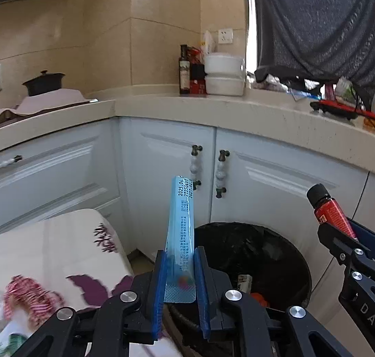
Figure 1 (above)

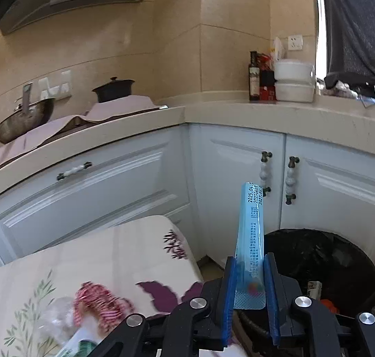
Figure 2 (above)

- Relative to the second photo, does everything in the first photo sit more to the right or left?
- Left.
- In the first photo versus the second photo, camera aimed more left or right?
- Right.
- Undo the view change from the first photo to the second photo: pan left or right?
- Right.
